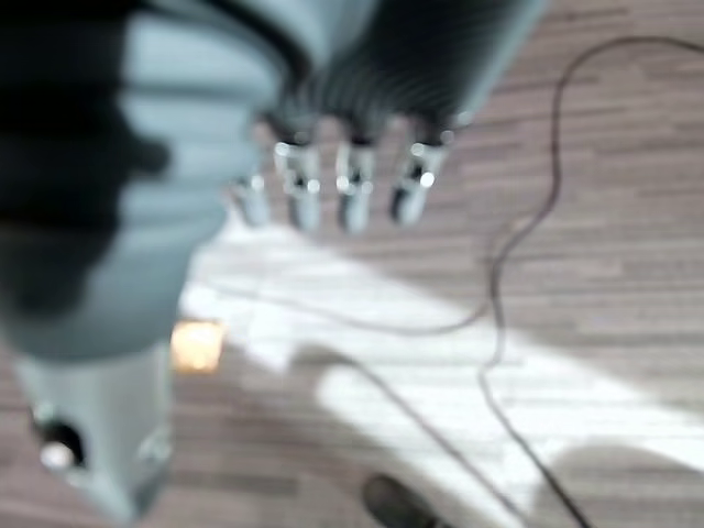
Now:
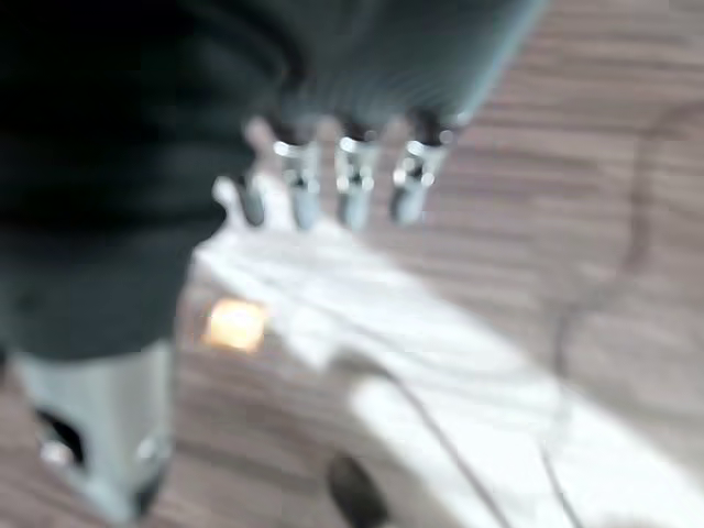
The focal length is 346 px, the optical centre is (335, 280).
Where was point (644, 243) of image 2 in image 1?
[564, 187]
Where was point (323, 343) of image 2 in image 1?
[283, 345]
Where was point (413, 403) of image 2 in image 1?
[374, 382]
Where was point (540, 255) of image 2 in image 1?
[472, 218]
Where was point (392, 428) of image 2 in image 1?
[358, 410]
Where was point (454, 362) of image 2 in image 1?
[408, 335]
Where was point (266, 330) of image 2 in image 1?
[225, 346]
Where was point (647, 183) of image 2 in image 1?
[560, 130]
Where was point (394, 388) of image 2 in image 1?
[356, 372]
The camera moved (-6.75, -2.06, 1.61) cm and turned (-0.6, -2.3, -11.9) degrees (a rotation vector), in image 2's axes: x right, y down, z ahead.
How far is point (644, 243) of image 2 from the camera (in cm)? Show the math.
In image 1: (564, 187)
Lens distortion: small
With the camera's turn undone = (564, 187) rotated by (0.6, 2.3, 11.9) degrees = (600, 233)
Parallax in x = 600 − 644 = -44 px
Pixels from centre = 600 − 335 = 265 px
Depth = (focal length × move right − pixels from centre × move ahead) / parallax = (346 × (-6.75) − 265 × 1.61) / (-44) = (-2335.5 − 426.65) / (-44) = -2762.15 / (-44) = 62.8 cm
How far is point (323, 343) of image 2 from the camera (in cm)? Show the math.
In image 1: (283, 345)
Lens distortion: small
With the camera's turn undone = (283, 345) rotated by (0.6, 2.3, 11.9) degrees = (285, 330)
Parallax in x = 285 − 323 = -38 px
Pixels from centre = 285 − 335 = -50 px
Depth = (focal length × move right − pixels from centre × move ahead) / parallax = (346 × (-6.75) − (-50) × 1.61) / (-38) = (-2335.5 − (-80.5)) / (-38) = -2255 / (-38) = 59.3 cm
